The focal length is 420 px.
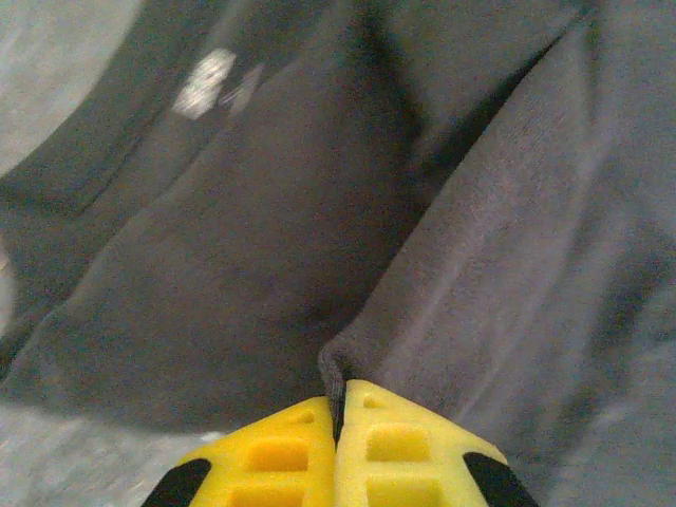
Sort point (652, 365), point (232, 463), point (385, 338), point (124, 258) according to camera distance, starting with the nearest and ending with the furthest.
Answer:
point (232, 463) < point (385, 338) < point (124, 258) < point (652, 365)

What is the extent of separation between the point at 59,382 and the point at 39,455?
0.03 metres

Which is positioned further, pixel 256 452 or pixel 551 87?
pixel 551 87

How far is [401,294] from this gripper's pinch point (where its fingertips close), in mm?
51

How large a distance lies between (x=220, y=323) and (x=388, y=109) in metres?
0.11

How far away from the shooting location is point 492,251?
6.10 inches

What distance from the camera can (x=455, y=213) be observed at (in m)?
0.14

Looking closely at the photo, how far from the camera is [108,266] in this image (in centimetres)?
15.3

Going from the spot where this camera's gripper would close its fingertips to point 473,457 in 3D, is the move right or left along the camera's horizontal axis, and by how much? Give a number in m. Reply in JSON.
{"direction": "right", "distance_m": 0.020}

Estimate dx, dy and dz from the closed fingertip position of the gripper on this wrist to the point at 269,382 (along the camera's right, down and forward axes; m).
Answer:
(-0.026, 0.016, 0.070)

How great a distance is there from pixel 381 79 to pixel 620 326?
0.483 feet

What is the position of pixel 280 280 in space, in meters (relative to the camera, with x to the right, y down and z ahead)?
(-0.021, 0.010, 0.164)

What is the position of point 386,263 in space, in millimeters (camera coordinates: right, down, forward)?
(21, 4, 168)

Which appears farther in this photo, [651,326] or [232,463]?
[651,326]

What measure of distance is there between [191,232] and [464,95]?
0.12 meters

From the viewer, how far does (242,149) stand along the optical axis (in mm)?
160

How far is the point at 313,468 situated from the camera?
6.1 centimetres

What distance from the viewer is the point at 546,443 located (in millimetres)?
175

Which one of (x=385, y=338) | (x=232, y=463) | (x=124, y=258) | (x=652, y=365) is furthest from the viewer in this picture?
(x=652, y=365)

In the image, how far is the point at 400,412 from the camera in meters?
0.08

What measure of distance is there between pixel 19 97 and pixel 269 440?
0.16 metres

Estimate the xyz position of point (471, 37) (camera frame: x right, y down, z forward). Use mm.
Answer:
(52, -82, 156)

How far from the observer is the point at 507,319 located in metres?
0.16

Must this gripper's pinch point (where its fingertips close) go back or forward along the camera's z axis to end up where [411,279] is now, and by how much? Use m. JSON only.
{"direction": "forward", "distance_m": 0.042}

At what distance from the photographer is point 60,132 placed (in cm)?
15.5

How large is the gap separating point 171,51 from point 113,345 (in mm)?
115

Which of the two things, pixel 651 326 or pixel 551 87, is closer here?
pixel 551 87
